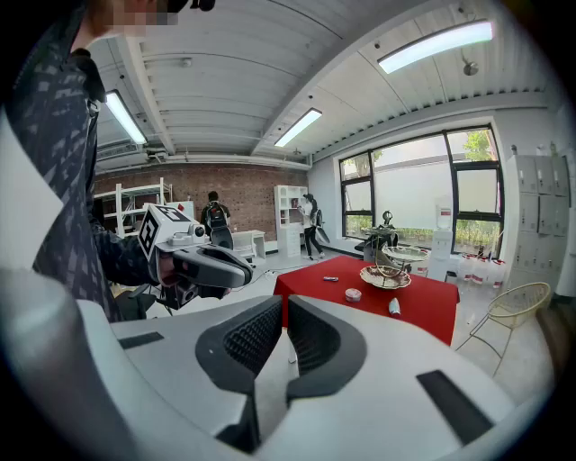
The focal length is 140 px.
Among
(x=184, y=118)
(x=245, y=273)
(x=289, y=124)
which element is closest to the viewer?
(x=245, y=273)

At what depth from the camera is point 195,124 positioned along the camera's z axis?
1.84m

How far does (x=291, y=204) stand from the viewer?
392.9 cm

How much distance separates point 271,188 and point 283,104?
2279 millimetres

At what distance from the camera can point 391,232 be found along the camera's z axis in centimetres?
54.4

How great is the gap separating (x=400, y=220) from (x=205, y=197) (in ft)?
14.49

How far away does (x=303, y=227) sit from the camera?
154.00 inches

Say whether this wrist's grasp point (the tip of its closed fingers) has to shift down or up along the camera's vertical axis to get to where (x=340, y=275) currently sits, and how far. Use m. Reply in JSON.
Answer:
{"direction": "down", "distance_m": 0.221}

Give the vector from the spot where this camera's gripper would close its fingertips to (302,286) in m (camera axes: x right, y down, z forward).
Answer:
(0.086, 0.242, 0.547)

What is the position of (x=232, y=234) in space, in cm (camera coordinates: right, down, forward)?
(-98.5, 11.4, 236.5)

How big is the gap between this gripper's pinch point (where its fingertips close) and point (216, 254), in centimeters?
13.0

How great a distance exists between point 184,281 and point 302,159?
466.0 cm

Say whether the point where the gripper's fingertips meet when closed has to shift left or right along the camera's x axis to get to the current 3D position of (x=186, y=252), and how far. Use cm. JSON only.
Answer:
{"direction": "left", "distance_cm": 12.4}

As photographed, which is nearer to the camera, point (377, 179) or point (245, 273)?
point (245, 273)

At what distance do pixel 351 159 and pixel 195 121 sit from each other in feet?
11.94

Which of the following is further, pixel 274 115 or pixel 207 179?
pixel 207 179

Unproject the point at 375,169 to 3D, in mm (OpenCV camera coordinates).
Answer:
(2078, -1374, 2728)

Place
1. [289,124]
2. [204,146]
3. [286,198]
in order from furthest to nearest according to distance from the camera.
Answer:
[286,198] → [204,146] → [289,124]

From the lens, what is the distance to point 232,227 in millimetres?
3302

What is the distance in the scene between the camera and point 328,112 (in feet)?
6.28

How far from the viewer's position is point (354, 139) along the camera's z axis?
263.9 centimetres

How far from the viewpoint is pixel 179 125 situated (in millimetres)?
1719

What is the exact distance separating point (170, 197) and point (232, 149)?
74.44 inches

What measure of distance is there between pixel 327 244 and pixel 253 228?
2175 millimetres

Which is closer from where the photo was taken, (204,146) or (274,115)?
(274,115)

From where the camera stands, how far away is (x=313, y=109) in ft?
4.88

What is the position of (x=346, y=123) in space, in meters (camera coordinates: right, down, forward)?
(1.194, -2.119, 2.239)
